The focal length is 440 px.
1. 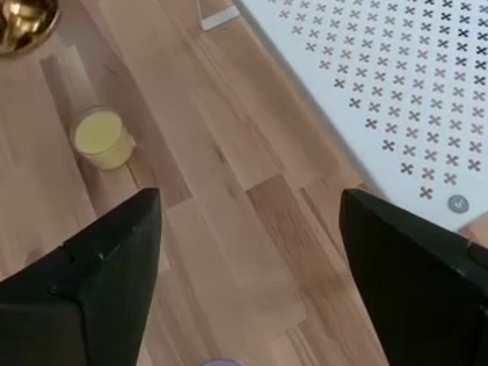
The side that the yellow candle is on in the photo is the left.
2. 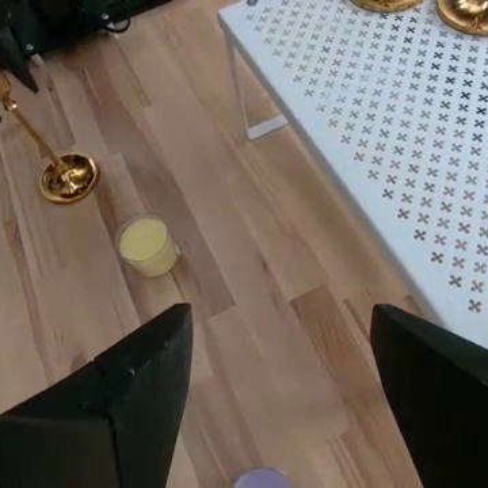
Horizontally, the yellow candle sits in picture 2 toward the left.
